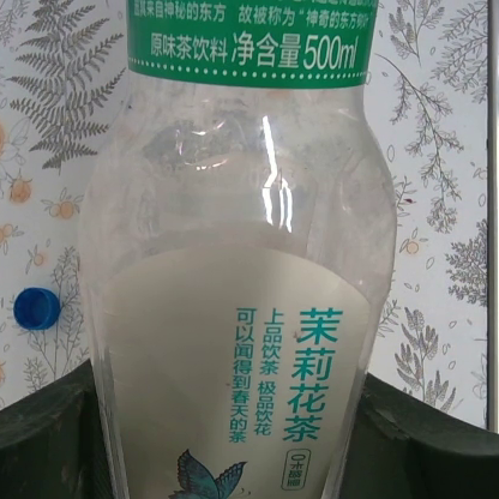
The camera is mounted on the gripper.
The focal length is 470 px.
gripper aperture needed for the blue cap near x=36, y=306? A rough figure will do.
About 3 cm
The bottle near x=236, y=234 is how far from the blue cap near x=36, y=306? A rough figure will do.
About 31 cm
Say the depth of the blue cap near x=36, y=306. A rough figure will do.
About 34 cm
